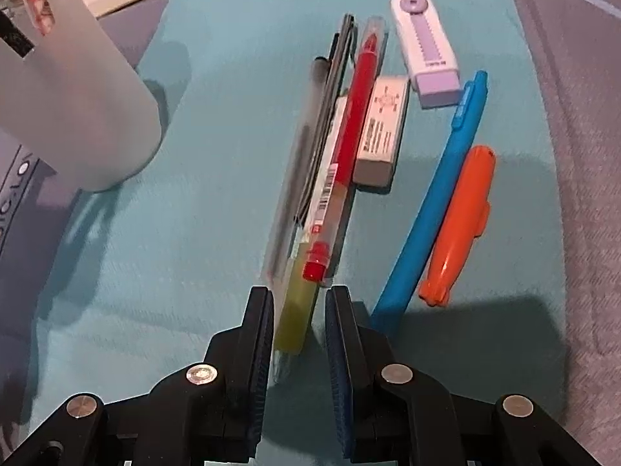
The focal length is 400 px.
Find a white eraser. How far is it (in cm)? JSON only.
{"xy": [383, 132], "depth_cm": 16.5}
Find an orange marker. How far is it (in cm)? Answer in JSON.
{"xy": [460, 226], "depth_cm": 13.9}
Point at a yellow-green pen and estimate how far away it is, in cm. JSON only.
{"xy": [290, 317], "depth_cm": 14.2}
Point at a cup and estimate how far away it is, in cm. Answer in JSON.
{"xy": [73, 116], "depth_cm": 16.0}
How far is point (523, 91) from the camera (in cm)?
16.8
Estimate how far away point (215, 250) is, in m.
0.171
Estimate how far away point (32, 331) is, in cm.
17.5
